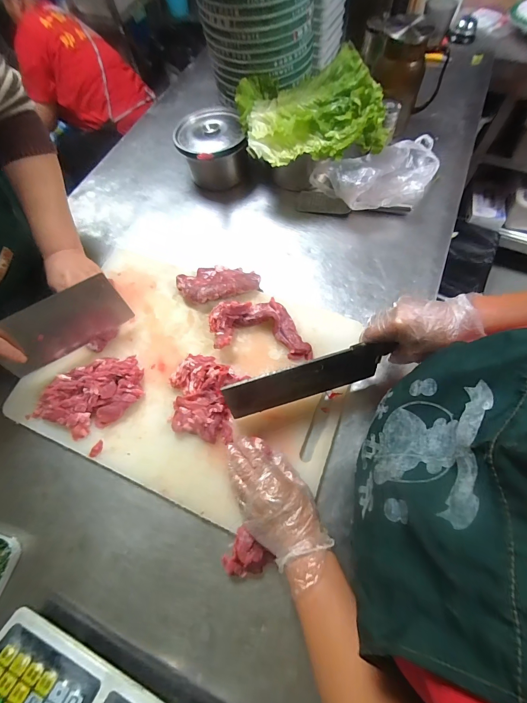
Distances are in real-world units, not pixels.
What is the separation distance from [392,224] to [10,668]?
2.676 feet

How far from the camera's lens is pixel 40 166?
49.4 cm

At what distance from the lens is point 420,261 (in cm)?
56.2

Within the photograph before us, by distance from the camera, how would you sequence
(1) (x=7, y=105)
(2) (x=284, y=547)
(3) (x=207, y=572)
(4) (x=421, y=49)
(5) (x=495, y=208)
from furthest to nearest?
(5) (x=495, y=208)
(4) (x=421, y=49)
(1) (x=7, y=105)
(3) (x=207, y=572)
(2) (x=284, y=547)

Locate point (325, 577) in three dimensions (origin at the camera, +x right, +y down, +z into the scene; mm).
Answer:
(61, 217, 326)

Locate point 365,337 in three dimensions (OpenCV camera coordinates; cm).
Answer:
(12.6, -2.0, 39.0)

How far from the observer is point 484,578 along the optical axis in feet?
0.563

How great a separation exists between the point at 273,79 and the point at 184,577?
841 mm

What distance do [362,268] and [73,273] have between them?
0.484m

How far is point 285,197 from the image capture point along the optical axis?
2.084ft

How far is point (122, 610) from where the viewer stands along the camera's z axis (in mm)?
400

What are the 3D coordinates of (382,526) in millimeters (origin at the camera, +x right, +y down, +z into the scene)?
(89, 128, 245)

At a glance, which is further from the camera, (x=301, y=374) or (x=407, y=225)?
(x=407, y=225)

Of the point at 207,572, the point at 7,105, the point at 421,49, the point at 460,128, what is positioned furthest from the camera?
the point at 460,128

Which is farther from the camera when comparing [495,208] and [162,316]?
[495,208]

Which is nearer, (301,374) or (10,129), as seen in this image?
(301,374)

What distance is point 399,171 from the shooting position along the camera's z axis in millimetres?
613

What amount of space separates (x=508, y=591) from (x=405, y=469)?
0.298 feet

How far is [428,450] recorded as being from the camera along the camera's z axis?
248 millimetres

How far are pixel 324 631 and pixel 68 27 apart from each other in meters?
2.311

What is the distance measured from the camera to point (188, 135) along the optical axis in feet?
2.016

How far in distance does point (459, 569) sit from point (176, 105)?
1.111 m

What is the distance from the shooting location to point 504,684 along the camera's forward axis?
0.155m
